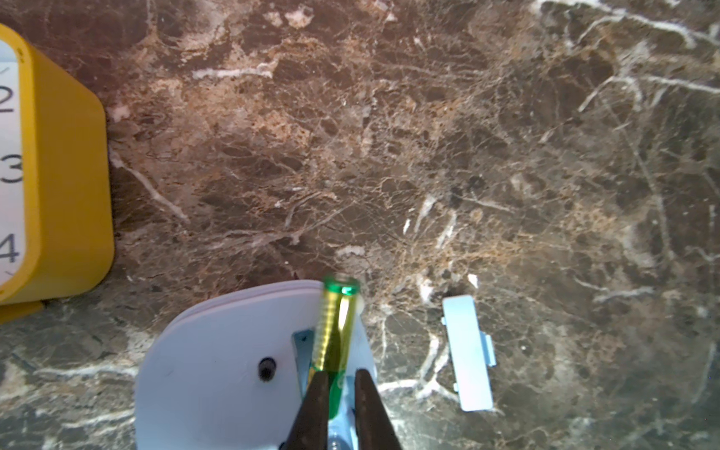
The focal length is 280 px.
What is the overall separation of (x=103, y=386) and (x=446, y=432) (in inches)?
6.85

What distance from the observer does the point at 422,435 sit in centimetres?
15.7

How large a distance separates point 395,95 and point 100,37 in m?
0.163

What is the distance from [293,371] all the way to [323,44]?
0.165m

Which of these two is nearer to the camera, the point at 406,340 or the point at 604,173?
the point at 406,340

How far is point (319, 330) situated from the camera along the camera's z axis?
100mm

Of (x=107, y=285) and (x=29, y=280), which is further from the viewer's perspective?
(x=107, y=285)

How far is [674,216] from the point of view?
21.5cm

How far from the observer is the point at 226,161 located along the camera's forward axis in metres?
0.147

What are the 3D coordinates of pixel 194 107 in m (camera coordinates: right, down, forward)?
(-0.089, -0.059, 0.146)

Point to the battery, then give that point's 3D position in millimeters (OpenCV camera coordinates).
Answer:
(332,329), at (-10, 34, 98)

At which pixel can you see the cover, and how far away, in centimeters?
(468,352), 16.3 centimeters

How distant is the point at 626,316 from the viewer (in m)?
0.197

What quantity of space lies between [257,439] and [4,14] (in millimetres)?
225

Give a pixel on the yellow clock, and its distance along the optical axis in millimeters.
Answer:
(68, 176), 106 millimeters

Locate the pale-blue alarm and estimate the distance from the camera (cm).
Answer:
(212, 373), 10.1 cm

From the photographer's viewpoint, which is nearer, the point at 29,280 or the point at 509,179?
the point at 29,280

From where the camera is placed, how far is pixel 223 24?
0.155 metres

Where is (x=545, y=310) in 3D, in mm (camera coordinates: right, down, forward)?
(112, 49, 183)

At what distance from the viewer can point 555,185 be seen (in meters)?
0.195

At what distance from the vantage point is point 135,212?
0.134m
